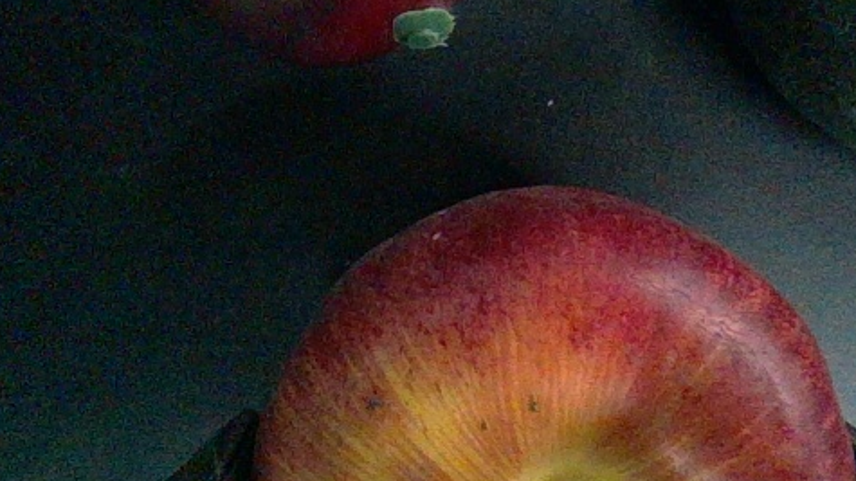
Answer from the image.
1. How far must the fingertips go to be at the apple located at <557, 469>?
24 mm
